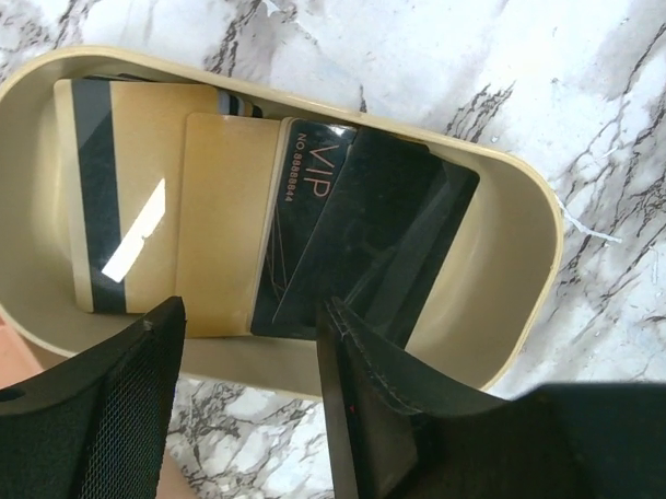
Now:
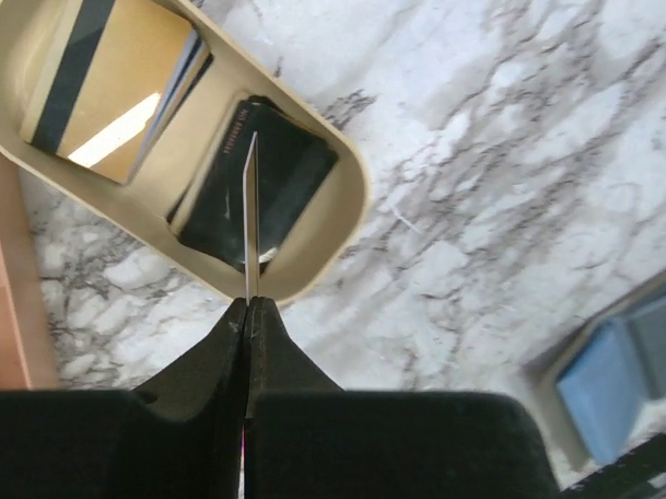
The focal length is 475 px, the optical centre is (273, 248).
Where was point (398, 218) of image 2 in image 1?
[587, 234]
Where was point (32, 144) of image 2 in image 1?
[94, 312]
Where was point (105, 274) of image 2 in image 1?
[228, 411]
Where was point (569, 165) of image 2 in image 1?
out of view
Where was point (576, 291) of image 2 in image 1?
out of view
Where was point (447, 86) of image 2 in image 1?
[623, 27]
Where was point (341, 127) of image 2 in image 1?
[473, 145]
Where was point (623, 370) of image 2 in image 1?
out of view
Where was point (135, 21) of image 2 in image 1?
[157, 127]
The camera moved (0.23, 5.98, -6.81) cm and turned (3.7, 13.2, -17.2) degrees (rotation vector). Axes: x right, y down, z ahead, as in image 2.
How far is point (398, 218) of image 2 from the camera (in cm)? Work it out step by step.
Same point in image 1: (587, 234)
Lens distortion: small
With the camera's turn undone = (587, 234) rotated by (-3.7, -13.2, 17.2) degrees = (438, 333)
Shift in y = 333 - 218 = 115 px
Pixels from centre = 333 - 248 = 85 px
Depth = (focal length × move down - pixels from centre × move ahead) / shift = (475 × 5.98 - 85 × (-6.81)) / 115 = (2840.5 - (-578.85)) / 115 = 3419.35 / 115 = 29.7 cm
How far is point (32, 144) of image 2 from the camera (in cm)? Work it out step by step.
Same point in image 1: (94, 312)
Lens distortion: small
With the camera's turn undone = (94, 312) rotated by (-3.7, -13.2, 17.2) degrees = (-64, 272)
Shift in y = 272 - 144 = 128 px
Pixels from centre = 272 - 248 = 24 px
Depth = (focal length × move down - pixels from centre × move ahead) / shift = (475 × 5.98 - 24 × (-6.81)) / 128 = (2840.5 - (-163.44)) / 128 = 3003.94 / 128 = 23.5 cm
